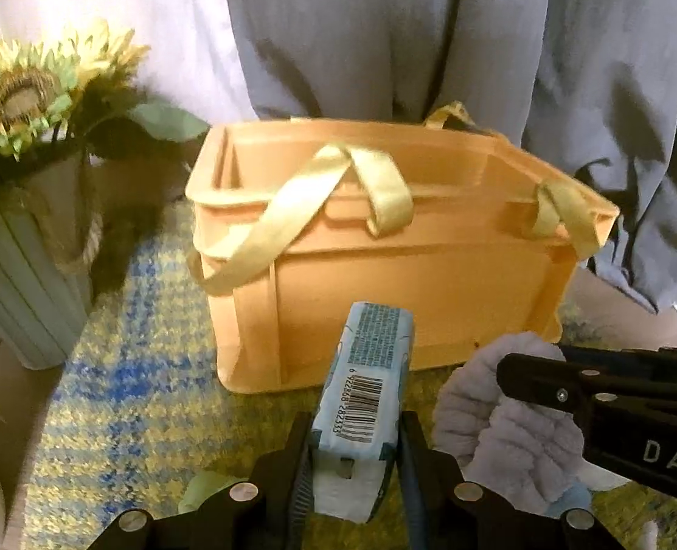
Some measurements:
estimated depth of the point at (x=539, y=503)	118 mm
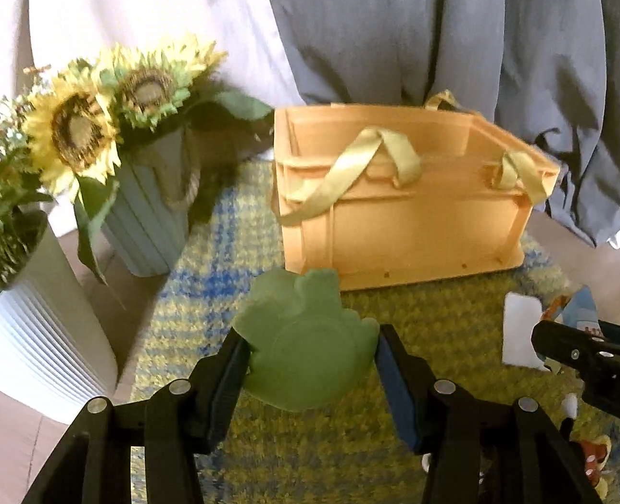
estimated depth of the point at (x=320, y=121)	341 mm
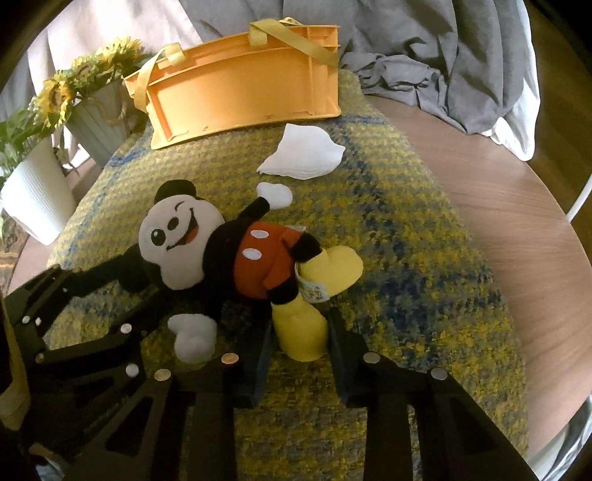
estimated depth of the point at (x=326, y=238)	159 mm
